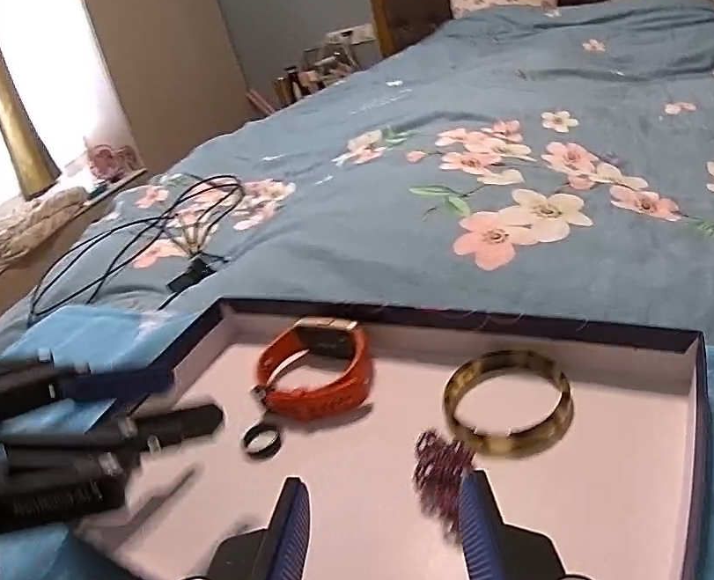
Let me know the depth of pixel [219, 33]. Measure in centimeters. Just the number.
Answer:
267.5
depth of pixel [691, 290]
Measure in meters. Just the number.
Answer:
0.381
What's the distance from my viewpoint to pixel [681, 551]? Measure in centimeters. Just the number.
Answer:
15.0
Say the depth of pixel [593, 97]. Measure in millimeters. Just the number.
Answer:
904
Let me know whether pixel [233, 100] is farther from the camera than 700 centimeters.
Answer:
No.
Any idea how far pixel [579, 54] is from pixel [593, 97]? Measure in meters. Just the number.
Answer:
0.493
